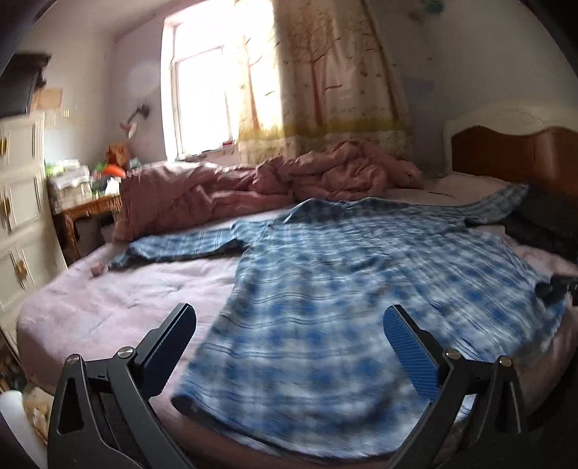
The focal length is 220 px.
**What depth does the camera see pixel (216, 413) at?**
Roughly 0.141 m.

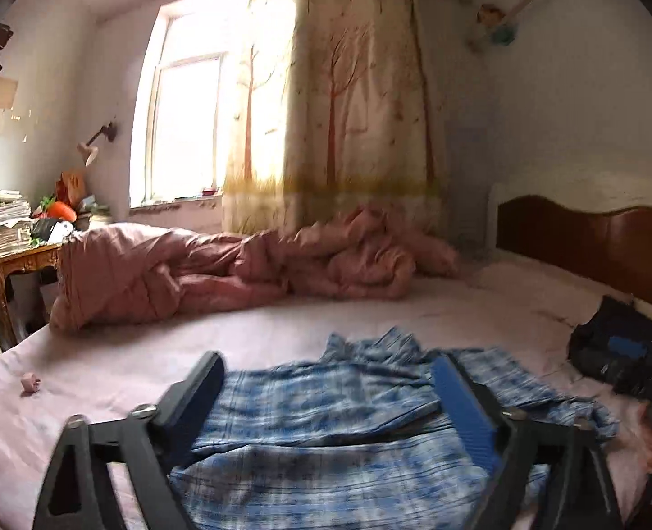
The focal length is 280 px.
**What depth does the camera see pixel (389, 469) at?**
Roughly 0.233 m.

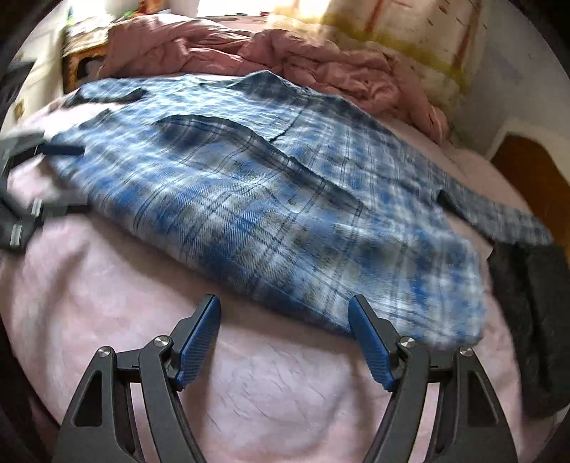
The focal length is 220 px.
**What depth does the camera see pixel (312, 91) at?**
Roughly 0.440 m.

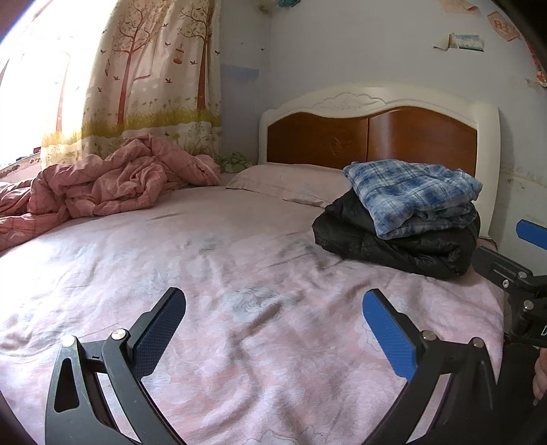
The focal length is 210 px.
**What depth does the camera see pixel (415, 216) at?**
Roughly 0.257 m.

